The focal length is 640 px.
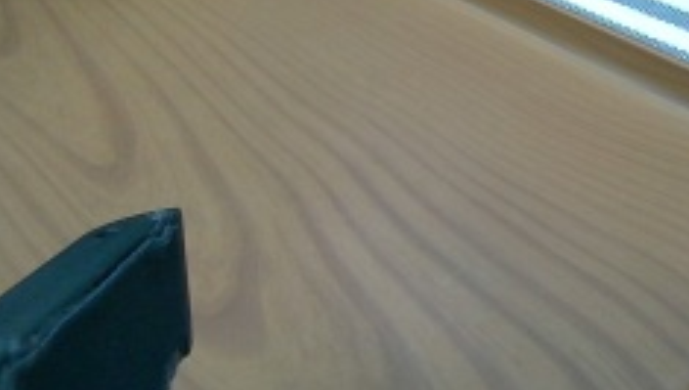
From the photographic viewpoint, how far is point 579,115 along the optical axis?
18.8 cm

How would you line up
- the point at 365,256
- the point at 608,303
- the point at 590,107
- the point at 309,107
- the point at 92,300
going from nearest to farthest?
the point at 92,300, the point at 608,303, the point at 365,256, the point at 590,107, the point at 309,107

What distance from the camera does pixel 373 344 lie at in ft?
0.49

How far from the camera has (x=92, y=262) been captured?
0.253 ft

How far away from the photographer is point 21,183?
209 mm

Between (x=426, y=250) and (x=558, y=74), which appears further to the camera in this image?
(x=558, y=74)

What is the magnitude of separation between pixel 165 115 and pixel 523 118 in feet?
0.39

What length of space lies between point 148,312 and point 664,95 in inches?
6.63

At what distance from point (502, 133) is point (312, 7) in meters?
0.10

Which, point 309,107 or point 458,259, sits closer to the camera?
point 458,259

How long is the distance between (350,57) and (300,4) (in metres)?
0.04

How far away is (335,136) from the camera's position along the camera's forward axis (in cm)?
20.0

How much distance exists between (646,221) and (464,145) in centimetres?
5.6

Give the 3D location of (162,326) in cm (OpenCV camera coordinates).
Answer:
(-2.3, 1.7, 8.5)

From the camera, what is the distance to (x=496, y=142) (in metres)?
0.19

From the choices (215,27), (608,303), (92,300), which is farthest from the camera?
(215,27)

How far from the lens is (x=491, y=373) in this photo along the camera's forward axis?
0.14m

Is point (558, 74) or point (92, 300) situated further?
point (558, 74)

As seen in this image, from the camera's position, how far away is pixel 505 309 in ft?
0.49

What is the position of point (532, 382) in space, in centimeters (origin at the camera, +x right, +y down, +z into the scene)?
(4.2, 4.2, 13.8)

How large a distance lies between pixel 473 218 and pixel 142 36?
0.16 m

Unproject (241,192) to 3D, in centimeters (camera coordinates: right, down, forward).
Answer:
(-2.9, -0.1, 19.1)

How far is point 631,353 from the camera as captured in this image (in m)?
0.14
